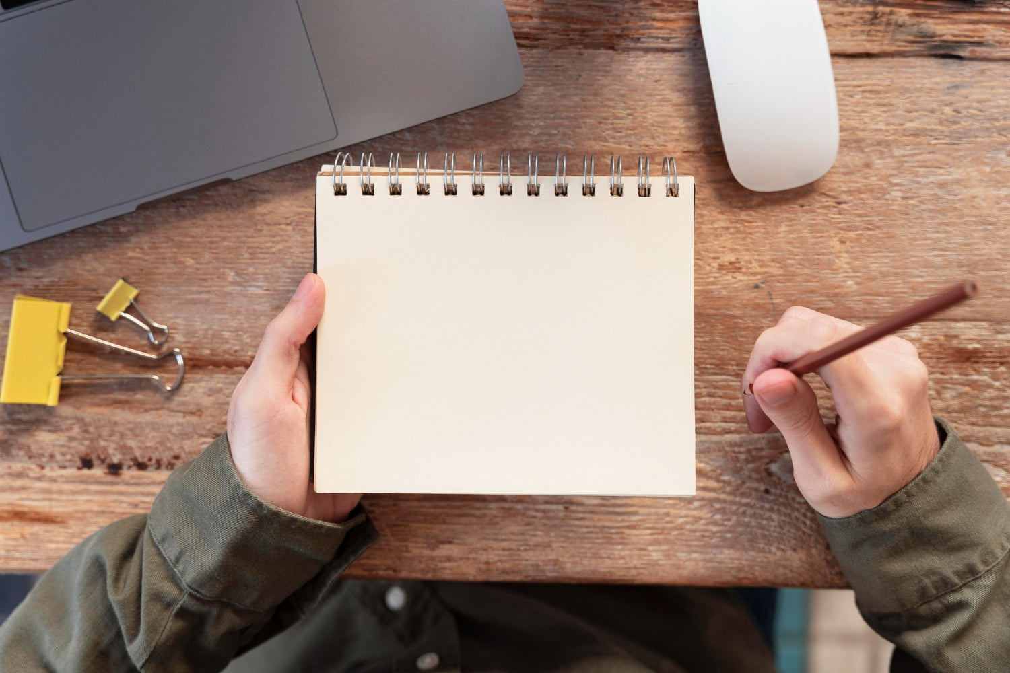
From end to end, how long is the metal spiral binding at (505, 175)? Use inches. 6.0 in
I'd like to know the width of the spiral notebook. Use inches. 6.4 in
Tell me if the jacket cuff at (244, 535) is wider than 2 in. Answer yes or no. yes
